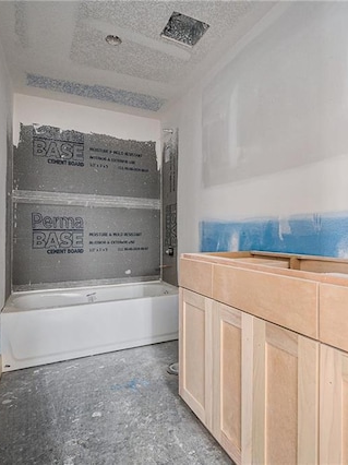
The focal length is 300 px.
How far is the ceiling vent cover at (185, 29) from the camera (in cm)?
209.0
